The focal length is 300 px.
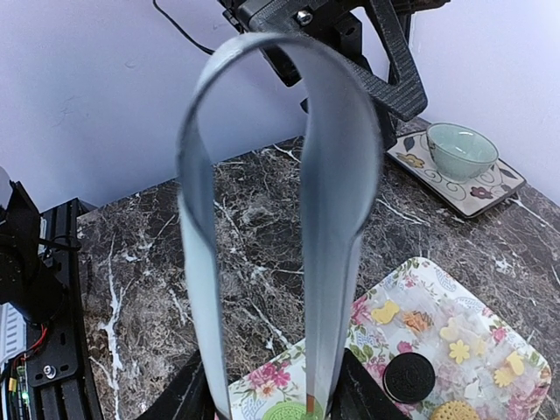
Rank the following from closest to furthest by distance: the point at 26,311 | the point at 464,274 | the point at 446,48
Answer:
1. the point at 26,311
2. the point at 464,274
3. the point at 446,48

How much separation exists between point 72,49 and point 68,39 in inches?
0.61

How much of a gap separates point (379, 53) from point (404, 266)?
0.51 metres

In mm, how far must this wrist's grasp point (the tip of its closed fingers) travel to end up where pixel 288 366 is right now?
165

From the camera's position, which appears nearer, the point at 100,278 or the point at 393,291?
the point at 393,291

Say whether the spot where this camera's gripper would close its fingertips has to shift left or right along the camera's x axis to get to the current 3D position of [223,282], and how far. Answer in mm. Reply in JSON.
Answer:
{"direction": "left", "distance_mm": 52}

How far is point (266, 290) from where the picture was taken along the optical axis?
30.1 centimetres

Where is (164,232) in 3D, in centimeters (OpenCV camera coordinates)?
(-13.8, 2.8, 37.0)

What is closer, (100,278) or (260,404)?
(260,404)

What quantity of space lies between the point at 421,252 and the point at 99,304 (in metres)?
0.38

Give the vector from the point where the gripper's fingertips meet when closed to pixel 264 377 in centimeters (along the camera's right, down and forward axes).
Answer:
(-0.6, 8.8, 13.2)

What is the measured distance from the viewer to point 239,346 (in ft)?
0.84

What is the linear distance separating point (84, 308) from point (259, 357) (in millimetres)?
205

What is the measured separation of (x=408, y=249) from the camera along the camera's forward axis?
12.95 inches

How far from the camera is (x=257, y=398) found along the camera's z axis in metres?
0.22

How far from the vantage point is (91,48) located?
1.062 feet

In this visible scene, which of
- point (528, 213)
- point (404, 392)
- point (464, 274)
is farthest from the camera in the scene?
point (528, 213)

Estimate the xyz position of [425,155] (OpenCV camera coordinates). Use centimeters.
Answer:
(26.4, -9.5, 46.3)

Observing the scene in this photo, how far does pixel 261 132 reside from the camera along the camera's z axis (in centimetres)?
54.8

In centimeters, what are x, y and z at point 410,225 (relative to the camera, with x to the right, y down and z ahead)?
(17.9, 1.9, 35.8)

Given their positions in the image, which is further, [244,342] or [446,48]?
[446,48]

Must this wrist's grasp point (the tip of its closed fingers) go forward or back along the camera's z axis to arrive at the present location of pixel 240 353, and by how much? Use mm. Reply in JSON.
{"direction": "forward", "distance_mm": 157}

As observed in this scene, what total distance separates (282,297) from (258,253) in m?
0.07

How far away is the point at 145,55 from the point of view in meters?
0.37

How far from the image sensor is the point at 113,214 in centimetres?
39.9

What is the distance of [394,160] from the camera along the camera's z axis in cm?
45.2

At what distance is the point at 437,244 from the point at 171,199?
36.5 centimetres
